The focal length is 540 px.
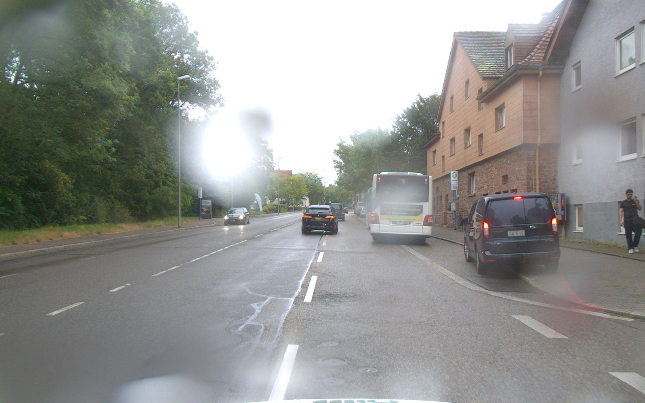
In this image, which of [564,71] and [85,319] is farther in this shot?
[564,71]

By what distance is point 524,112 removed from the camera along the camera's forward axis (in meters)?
22.8

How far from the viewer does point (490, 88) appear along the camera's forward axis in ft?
84.9

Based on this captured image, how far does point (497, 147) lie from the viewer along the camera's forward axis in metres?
26.3

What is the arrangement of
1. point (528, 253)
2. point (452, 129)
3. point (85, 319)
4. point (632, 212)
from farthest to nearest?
point (452, 129), point (632, 212), point (528, 253), point (85, 319)

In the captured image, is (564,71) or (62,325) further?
(564,71)

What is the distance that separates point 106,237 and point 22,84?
298 inches

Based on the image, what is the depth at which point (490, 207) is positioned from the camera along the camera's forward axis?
12.3 m

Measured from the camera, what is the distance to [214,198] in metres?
72.1

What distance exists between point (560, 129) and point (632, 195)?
7510 millimetres

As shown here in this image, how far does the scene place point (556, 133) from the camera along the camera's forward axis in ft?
74.6

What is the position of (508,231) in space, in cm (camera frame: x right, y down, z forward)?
(406, 72, 1219)

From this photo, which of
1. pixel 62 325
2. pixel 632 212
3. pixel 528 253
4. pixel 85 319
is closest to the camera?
pixel 62 325

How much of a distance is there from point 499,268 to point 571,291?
239 cm

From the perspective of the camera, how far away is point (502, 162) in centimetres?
2642

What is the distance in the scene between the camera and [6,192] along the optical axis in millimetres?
24119

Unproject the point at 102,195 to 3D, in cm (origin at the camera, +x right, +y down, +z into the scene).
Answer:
(-1552, -19, 3734)

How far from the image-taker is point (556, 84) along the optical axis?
74.7ft

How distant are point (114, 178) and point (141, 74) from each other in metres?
6.70

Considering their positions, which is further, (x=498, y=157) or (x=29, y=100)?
(x=498, y=157)

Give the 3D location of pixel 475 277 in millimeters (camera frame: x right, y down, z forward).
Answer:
(3332, 1694, 12202)

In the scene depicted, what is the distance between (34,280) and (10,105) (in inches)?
569

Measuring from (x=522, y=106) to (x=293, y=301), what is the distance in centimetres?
1753
